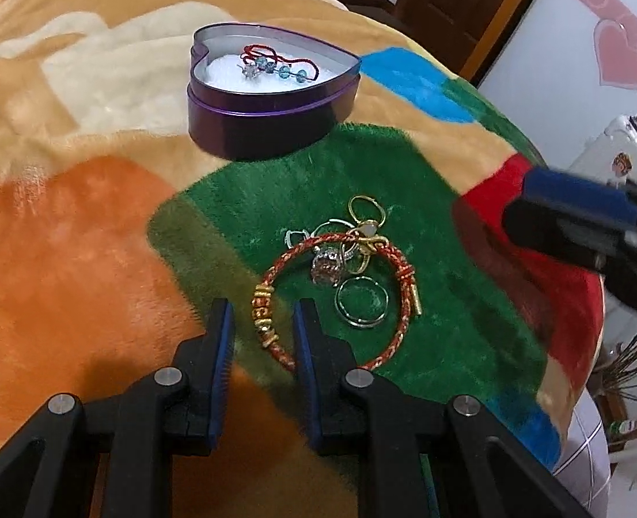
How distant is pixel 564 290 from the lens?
0.605 ft

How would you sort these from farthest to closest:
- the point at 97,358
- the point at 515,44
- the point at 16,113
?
the point at 515,44 → the point at 16,113 → the point at 97,358

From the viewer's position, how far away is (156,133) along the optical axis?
0.497 ft

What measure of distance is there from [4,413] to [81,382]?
2.6 centimetres

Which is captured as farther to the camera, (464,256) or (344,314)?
(464,256)

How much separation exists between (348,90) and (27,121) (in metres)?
0.180

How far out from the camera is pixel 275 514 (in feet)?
0.275

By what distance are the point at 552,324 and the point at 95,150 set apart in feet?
0.832

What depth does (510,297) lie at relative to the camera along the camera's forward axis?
165 mm

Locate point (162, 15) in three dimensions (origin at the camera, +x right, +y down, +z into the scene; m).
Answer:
(-0.113, -0.184, 0.202)

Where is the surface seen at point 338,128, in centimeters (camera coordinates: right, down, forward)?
(1.3, -7.1, 18.6)

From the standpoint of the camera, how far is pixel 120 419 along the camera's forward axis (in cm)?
6.0

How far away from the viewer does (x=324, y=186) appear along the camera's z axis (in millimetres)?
165

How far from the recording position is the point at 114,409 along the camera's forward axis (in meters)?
0.066

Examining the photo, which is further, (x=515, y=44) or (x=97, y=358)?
(x=515, y=44)

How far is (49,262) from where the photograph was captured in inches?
3.36

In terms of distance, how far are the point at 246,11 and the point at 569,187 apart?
0.273m
